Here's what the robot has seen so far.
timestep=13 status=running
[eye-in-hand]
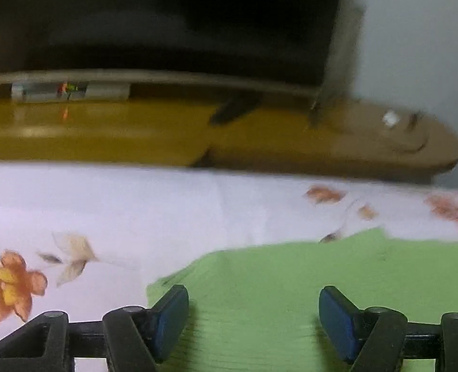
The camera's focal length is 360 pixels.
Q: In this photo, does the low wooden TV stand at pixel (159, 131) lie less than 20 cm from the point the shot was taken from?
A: no
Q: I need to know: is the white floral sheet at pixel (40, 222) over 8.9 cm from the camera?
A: yes
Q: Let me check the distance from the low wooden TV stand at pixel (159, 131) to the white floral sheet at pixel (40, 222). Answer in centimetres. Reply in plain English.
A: About 40.6 cm, straight-line.
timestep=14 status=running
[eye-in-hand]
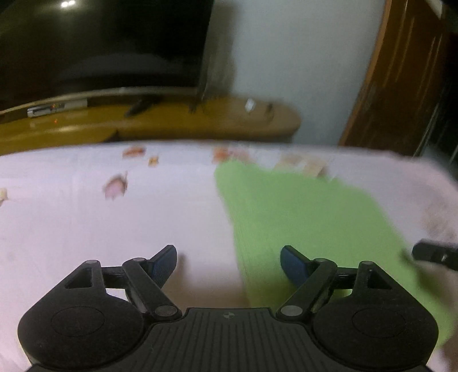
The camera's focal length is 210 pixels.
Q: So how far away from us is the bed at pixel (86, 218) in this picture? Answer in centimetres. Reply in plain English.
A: 17.1 cm.
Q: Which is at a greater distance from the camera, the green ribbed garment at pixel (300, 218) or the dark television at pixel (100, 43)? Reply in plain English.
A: The dark television is deeper.
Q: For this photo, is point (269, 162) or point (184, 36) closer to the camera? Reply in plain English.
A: Point (269, 162) sits closer.
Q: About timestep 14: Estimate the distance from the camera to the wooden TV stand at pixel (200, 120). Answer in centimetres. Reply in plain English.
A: Around 59.5 cm.
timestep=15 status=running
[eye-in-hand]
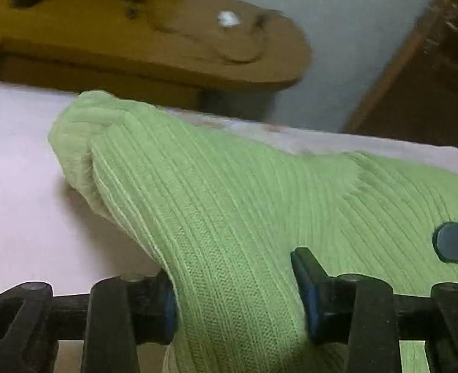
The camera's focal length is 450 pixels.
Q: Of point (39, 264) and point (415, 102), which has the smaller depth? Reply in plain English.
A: It's point (39, 264).
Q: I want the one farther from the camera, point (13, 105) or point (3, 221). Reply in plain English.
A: Point (13, 105), I'd say.
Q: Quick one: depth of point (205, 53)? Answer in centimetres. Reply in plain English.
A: Estimated at 79.9 cm.
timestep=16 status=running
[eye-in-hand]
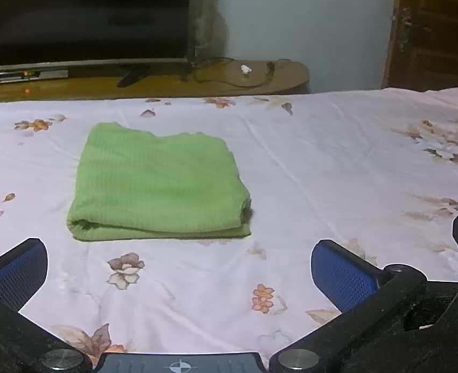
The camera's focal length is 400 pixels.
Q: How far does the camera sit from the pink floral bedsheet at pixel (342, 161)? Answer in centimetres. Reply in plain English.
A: The depth is 68.7 cm.
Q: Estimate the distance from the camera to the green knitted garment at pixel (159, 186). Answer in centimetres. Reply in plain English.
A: About 53.6 cm.
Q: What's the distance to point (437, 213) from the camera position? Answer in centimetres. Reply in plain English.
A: 54.6 cm from the camera.
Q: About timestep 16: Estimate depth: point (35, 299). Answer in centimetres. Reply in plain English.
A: 33.9 cm, roughly.
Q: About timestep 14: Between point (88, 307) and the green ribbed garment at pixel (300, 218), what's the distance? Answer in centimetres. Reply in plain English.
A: That's roughly 21.1 cm.
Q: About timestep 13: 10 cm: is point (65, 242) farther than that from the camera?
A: yes
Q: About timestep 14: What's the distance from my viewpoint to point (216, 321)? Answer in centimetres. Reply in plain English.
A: Roughly 5.5 cm.
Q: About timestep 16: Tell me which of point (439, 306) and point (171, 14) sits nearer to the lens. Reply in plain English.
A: The nearer one is point (439, 306).
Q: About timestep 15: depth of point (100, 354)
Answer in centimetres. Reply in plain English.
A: Its depth is about 7.4 cm.
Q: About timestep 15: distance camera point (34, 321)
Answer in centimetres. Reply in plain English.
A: 8.1 cm or so.
